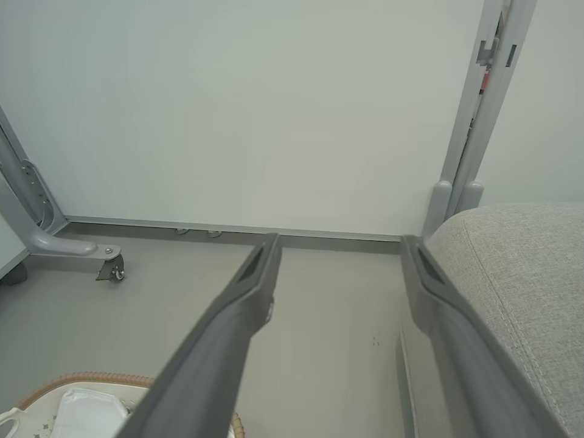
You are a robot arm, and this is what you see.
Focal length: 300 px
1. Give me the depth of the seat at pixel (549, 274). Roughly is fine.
243 millimeters
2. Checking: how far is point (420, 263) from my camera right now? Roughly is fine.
89 millimeters
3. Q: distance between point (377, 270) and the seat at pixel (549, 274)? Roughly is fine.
486 millimeters
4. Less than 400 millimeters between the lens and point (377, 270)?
no
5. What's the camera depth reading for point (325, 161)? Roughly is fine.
627 millimeters
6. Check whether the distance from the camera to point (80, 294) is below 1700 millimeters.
yes
